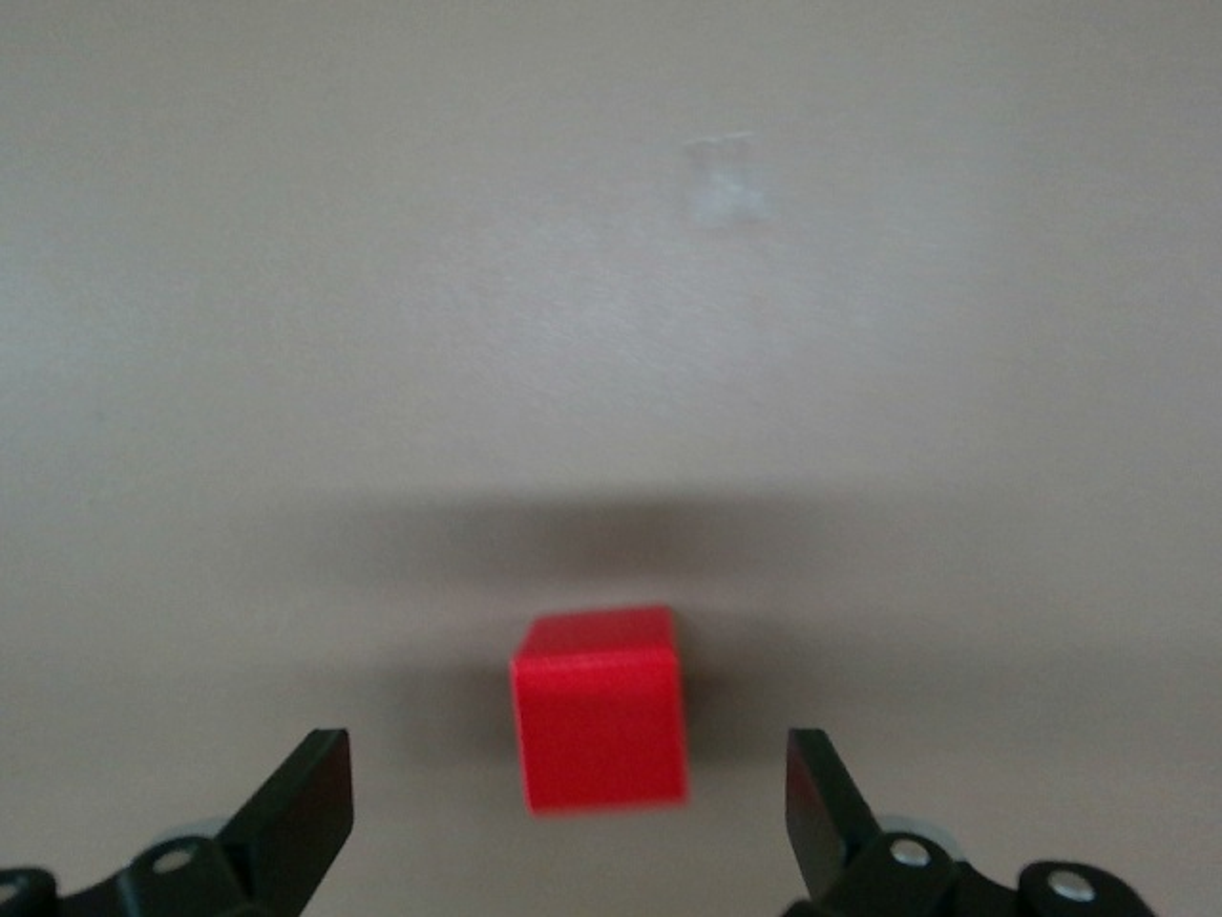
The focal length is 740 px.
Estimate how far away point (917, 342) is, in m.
0.25
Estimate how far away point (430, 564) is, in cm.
26.2
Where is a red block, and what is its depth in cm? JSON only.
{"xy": [596, 673], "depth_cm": 21.2}
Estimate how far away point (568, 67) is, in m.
0.25
